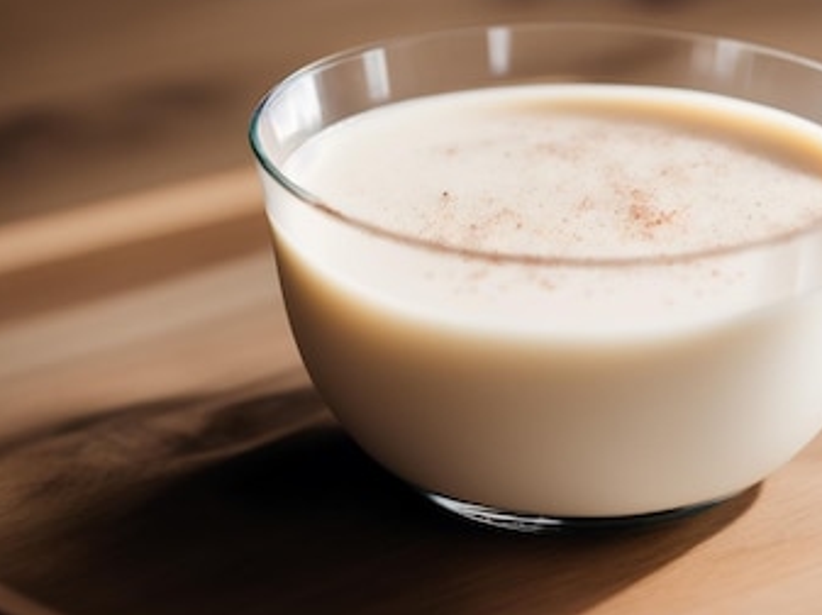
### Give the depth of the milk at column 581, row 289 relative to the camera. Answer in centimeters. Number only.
43.5

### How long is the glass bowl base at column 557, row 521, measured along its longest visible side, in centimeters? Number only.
5.0

